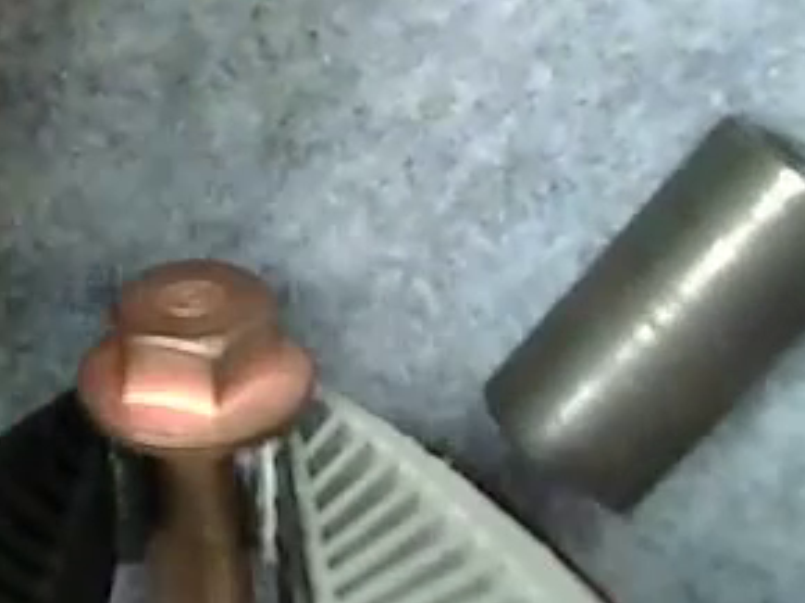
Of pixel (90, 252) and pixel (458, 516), pixel (458, 516) is higher.
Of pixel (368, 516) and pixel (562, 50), pixel (368, 516) is higher.
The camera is four inches above the tabletop.
